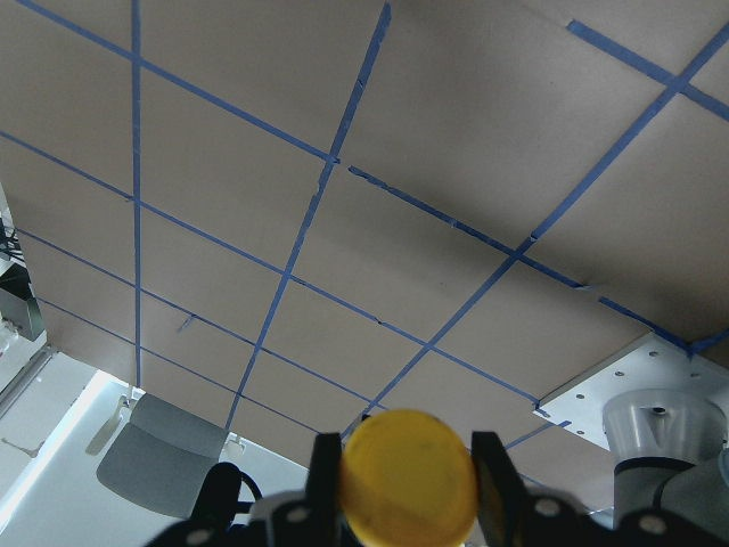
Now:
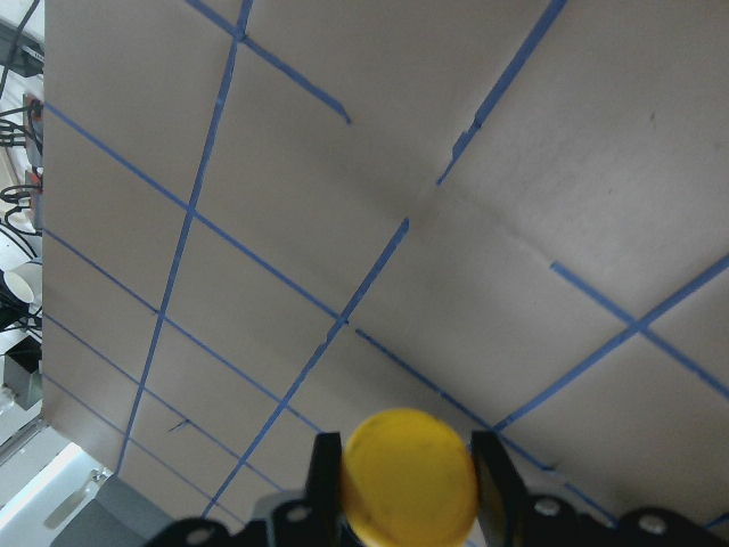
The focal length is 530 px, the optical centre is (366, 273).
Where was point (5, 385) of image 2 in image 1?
[4, 319]
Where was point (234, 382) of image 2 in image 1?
[231, 262]
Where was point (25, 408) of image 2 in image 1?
[31, 339]
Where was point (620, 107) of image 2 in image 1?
out of view
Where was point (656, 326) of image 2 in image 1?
[699, 79]
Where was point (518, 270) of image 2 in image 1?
[529, 42]
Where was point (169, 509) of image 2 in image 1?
[198, 412]
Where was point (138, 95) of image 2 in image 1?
out of view
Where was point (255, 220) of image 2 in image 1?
[211, 52]
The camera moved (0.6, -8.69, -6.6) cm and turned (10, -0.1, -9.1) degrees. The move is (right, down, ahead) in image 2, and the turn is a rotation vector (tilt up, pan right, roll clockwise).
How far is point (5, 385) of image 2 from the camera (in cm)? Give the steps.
Same point in image 1: (4, 319)
Lens distortion: small
With the camera's turn undone = (4, 319) rotated by (-10, 0.1, 9.1) degrees = (-12, 354)
Disparity in y = 354 - 385 = -31 px
Pixels from centre = 354 - 273 = 81 px
Depth = (focal length * move down - pixels from centre * move ahead) / disparity = (530 * (-8.69) - 81 * (-6.6)) / (-31) = (-4605.7 - (-534.6)) / (-31) = -4071.1 / (-31) = 131.3 cm
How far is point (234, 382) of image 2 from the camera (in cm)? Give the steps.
Same point in image 1: (231, 262)
Lens distortion: small
With the camera's turn undone = (231, 262) rotated by (-10, 0.1, 9.1) degrees = (227, 333)
Disparity in y = 333 - 382 = -49 px
Pixels from centre = 333 - 273 = 60 px
Depth = (focal length * move down - pixels from centre * move ahead) / disparity = (530 * (-8.69) - 60 * (-6.6)) / (-49) = (-4605.7 - (-396)) / (-49) = -4209.7 / (-49) = 85.9 cm
